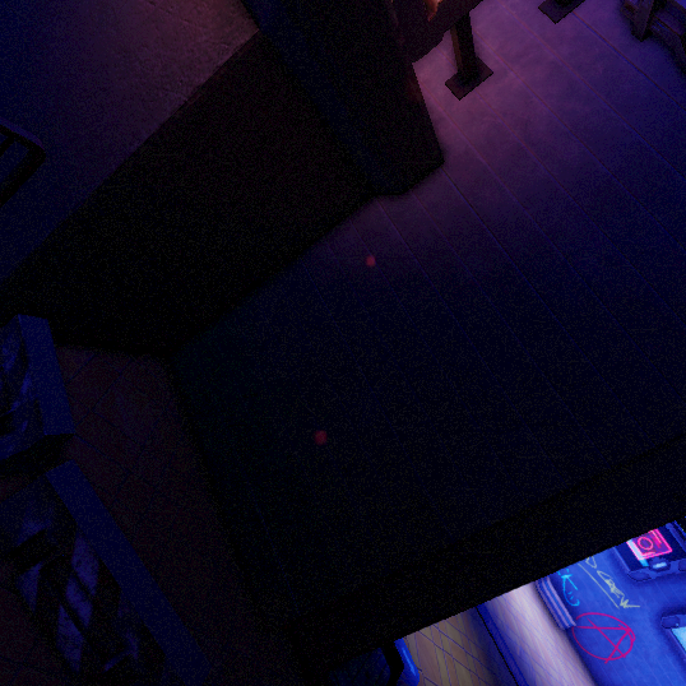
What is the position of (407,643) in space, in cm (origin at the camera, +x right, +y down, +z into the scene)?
(139, 639, 878)

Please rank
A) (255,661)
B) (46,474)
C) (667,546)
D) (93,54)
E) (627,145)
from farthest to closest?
1. (667,546)
2. (255,661)
3. (627,145)
4. (93,54)
5. (46,474)

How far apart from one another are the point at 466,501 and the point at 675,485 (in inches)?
92.1

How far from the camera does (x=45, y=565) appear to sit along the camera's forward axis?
386cm

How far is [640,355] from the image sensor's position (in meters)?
4.55

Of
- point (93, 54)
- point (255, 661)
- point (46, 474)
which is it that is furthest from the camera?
point (255, 661)

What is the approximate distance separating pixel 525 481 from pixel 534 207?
11.3 feet

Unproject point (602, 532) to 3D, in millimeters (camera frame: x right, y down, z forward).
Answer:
(3102, 2252, 4847)

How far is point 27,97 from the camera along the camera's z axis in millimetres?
4925

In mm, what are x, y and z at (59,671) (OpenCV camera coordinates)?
(-2603, 3018, 3853)

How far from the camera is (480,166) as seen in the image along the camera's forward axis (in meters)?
5.61

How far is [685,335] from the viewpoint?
174 inches

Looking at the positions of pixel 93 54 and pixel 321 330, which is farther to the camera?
pixel 321 330

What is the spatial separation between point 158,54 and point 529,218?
4.60 meters

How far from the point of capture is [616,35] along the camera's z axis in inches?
201

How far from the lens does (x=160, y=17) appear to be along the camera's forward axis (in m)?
4.10

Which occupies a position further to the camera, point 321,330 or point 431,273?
point 321,330

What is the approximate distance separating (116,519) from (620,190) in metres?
7.33

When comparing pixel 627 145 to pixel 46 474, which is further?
pixel 627 145

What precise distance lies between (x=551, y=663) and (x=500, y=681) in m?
7.05

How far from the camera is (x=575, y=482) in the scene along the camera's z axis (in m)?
4.64

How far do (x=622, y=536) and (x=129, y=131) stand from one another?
6.96 meters

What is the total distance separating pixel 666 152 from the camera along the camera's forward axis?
472 cm
